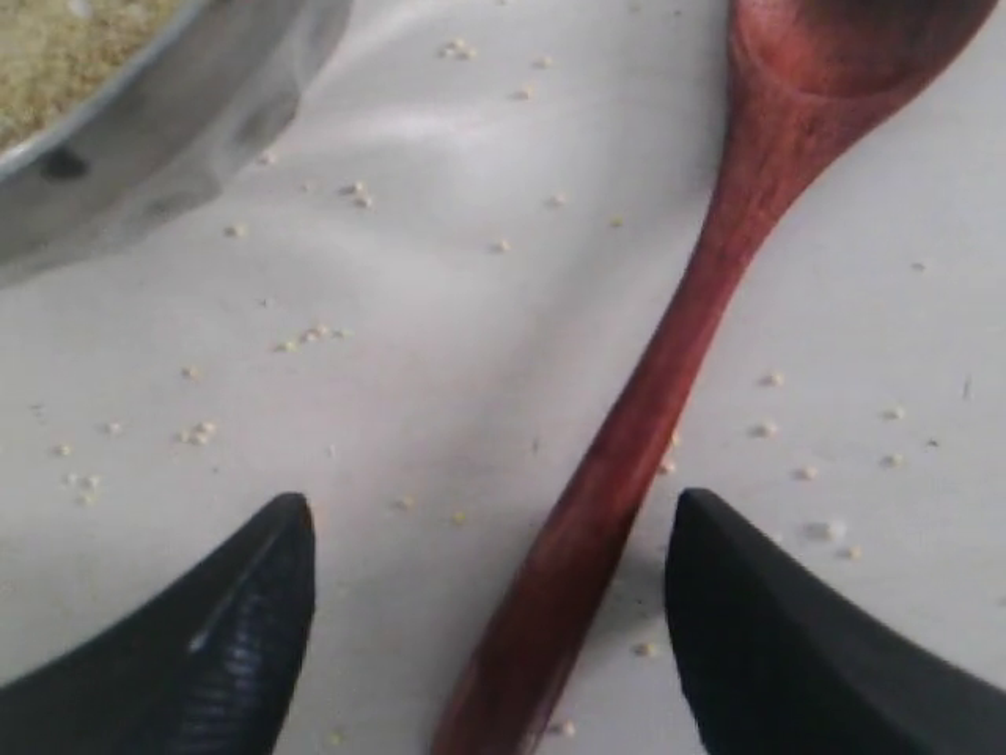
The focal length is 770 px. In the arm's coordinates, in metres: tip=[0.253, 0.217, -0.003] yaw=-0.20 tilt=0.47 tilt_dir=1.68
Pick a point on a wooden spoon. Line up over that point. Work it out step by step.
Wooden spoon: at (822, 69)
Going straight down, the gripper lands at: (503, 541)
Error right in the picture ≈ 0.051 m
Error up in the picture ≈ 0.078 m
Picture right, in the arm's axes = (cos(yaw), sin(yaw)) = (cos(-0.20), sin(-0.20)) = (0.980, -0.199)
Picture up, in the arm's axes = (-sin(yaw), cos(yaw)) = (0.199, 0.980)
Move = error right * picture right + error up * picture up = 0.051 * (0.980, -0.199) + 0.078 * (0.199, 0.980) = (0.066, 0.066) m
Goal = tip + move = (0.253, 0.217) + (0.066, 0.066) = (0.319, 0.283) m
Distance to move = sqrt(0.066^2 + 0.066^2) = 0.093 m
Lined up to begin with (within 0.02 m)? 0.093 >= 0.02, so no
